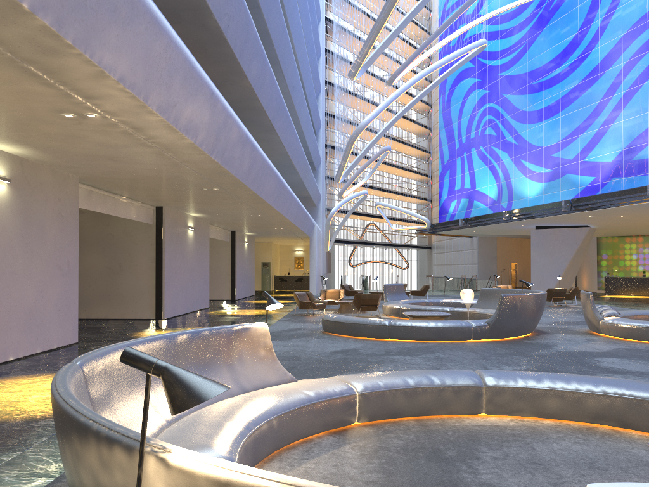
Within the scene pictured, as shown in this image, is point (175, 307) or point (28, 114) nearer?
point (28, 114)

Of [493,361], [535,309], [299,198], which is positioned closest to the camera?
[493,361]

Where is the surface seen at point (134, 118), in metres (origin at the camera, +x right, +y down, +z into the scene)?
(-2.45, -1.85, 7.22)

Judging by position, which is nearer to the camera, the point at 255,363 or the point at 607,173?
the point at 255,363

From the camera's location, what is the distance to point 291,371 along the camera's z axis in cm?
835

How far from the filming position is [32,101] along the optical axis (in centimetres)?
648

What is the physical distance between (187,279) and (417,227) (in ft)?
76.6

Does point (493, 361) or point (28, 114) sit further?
point (493, 361)

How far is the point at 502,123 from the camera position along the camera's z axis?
34.0 meters

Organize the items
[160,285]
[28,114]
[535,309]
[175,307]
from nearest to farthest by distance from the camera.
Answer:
[28,114], [535,309], [160,285], [175,307]

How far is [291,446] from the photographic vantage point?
4816 millimetres

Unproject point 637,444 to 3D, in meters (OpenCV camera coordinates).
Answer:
(2.70, 1.57, 4.85)

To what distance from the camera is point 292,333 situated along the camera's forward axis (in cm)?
1321

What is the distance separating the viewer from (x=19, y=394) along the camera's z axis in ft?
22.5

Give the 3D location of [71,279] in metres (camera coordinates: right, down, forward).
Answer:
(-5.11, 0.34, 11.33)

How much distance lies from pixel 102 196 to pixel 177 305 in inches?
220

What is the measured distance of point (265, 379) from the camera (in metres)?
5.37

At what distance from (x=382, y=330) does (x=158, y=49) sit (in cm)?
747

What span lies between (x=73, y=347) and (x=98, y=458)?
394 inches

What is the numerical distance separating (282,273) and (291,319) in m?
27.9

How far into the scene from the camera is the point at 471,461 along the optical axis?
4.42 m

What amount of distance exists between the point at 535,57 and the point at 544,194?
7690mm

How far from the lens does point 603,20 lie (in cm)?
2594
